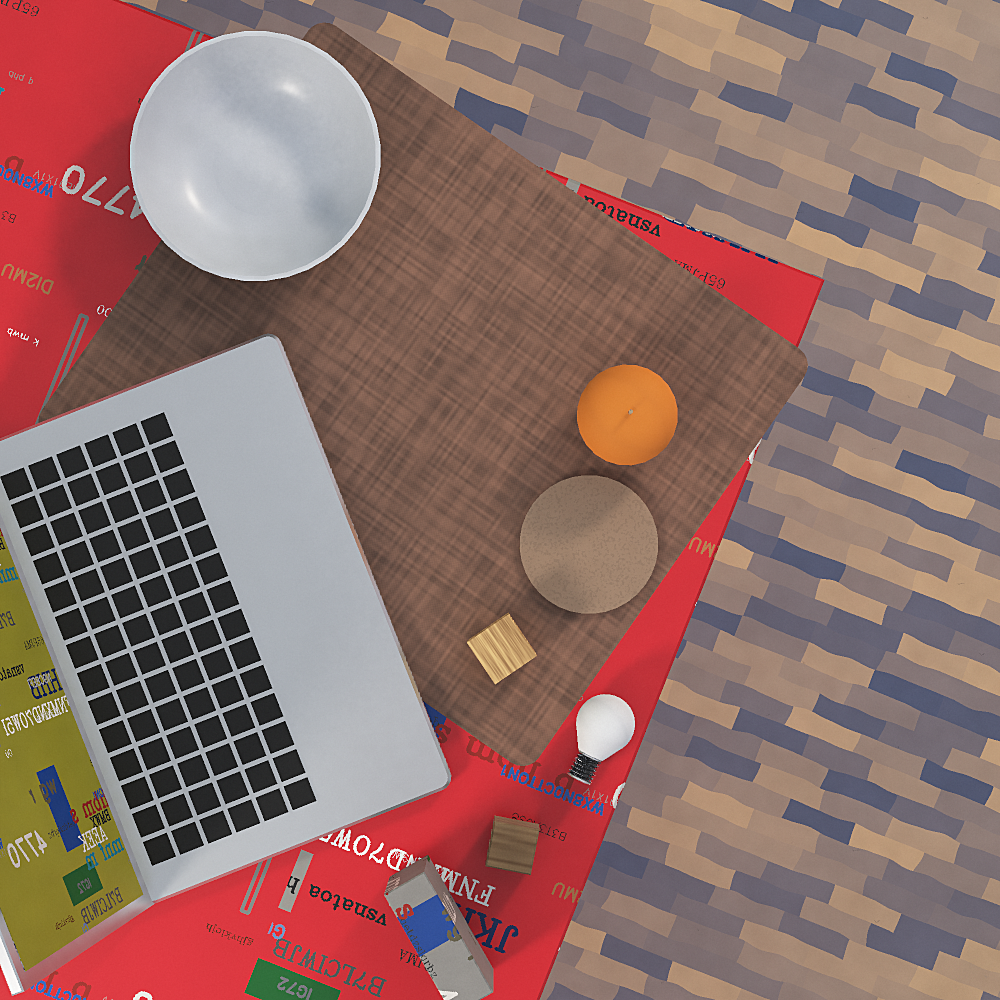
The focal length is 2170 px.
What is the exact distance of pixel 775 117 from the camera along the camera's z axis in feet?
7.367

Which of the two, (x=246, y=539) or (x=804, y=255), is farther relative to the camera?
(x=804, y=255)

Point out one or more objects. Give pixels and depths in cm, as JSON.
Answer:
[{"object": "cube", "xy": [501, 648], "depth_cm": 134.7}]

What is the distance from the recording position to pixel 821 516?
223.9 centimetres

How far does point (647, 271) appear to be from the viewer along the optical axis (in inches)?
54.41

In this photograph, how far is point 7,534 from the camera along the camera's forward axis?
1.366 m

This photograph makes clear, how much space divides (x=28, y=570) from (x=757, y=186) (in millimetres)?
1106

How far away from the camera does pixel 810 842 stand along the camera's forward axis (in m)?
2.233

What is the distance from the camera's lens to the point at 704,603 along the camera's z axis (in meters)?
2.237

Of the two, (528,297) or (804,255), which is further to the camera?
(804,255)

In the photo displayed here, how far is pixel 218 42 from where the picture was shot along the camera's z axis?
1.342 m

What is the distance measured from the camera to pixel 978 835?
2.233 m

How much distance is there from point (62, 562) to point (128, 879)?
0.202 meters

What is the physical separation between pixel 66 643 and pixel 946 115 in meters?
1.246

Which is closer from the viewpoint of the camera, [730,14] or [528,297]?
[528,297]

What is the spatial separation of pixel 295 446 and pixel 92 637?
17.5 centimetres

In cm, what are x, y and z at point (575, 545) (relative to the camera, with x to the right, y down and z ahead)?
(4.8, 2.9, 137.5)

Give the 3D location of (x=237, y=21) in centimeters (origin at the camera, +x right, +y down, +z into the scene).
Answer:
(-27.2, -49.6, 224.7)
